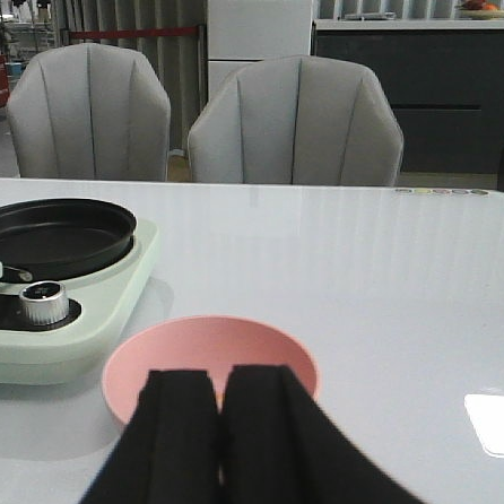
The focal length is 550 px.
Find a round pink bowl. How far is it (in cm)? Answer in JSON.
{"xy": [211, 344], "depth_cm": 39.1}
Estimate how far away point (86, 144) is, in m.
1.807
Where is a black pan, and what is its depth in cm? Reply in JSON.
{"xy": [43, 240], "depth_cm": 54.4}
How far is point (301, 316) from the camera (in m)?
0.514
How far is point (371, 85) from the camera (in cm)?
124.5
